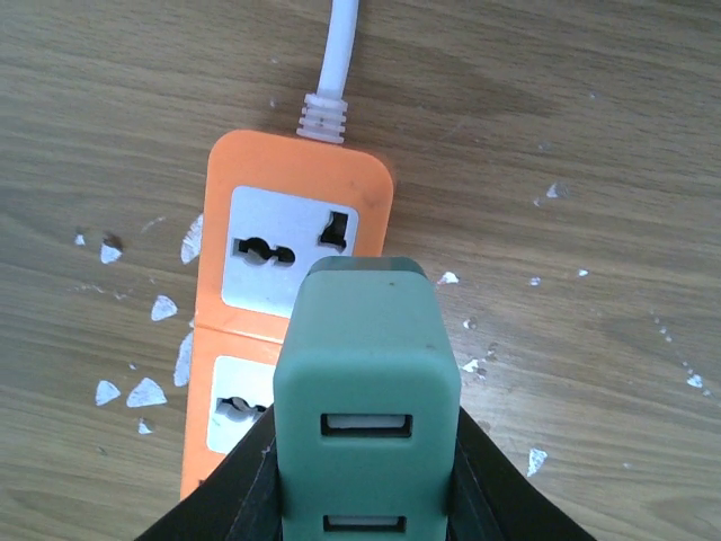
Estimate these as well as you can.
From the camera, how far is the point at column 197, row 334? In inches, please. Roughly 5.0 in.
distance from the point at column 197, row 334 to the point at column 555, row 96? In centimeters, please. They're about 12.5 cm apart.
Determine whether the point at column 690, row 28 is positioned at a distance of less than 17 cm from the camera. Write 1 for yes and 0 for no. 1
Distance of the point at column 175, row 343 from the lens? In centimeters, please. It's roughly 16.5 cm from the lens.
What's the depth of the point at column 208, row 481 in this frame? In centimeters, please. The camera is 6.0 cm from the point at column 208, row 481.
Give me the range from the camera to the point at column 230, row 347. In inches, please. Maybe 5.0 in.
